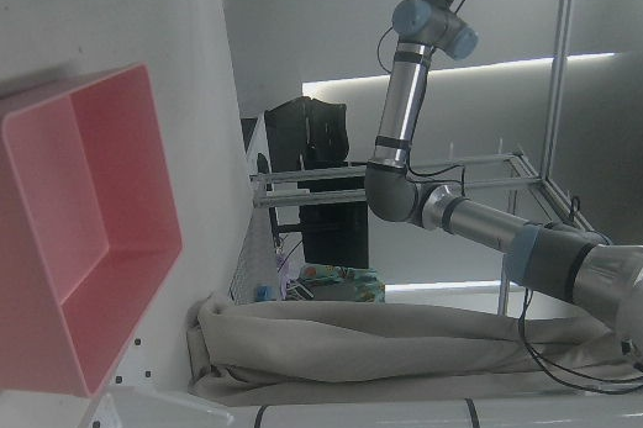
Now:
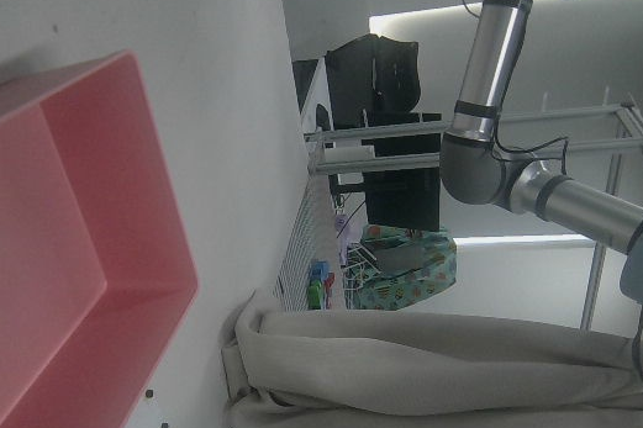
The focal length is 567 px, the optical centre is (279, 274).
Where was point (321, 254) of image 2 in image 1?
[264, 281]
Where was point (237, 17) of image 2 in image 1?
[198, 64]
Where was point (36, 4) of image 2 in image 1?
[69, 30]
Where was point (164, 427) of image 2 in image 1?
[147, 374]
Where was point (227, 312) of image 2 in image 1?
[191, 304]
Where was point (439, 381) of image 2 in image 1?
[369, 352]
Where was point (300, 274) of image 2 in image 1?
[247, 295]
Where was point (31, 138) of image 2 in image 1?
[65, 124]
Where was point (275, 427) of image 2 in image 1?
[233, 398]
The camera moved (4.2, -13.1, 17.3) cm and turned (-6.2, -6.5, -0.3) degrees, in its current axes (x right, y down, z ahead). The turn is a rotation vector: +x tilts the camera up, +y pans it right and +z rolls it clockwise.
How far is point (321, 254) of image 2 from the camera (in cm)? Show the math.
Match in image 1: (264, 281)
Lens distortion: small
Without the rotation = (264, 281) rotated by (6.2, 6.5, 0.3) degrees = (329, 219)
Parallax in y = 219 − 254 = -35 px
Pixels from centre = 219 − 274 = -55 px
Depth = (focal length × move down − pixels from centre × move ahead) ÷ parallax = (567 × (-13.1) − (-55) × 17.3) ÷ (-35) = (-7427.7 − (-951.5)) ÷ (-35) = -6476.2 ÷ (-35) = 185.0 cm
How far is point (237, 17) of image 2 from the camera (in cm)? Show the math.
Match in image 1: (198, 64)
Lens distortion: small
Without the rotation = (198, 64) rotated by (6.2, 6.5, 0.3) degrees = (262, -7)
Parallax in x = 262 − 237 = 25 px
Pixels from centre = 262 − 279 = -17 px
Depth = (focal length × move right − pixels from centre × move ahead) ÷ parallax = (567 × 4.2 − (-17) × 17.3) ÷ 25 = (2381.4 − (-294.1)) ÷ 25 = 2675.5 ÷ 25 = 107.0 cm
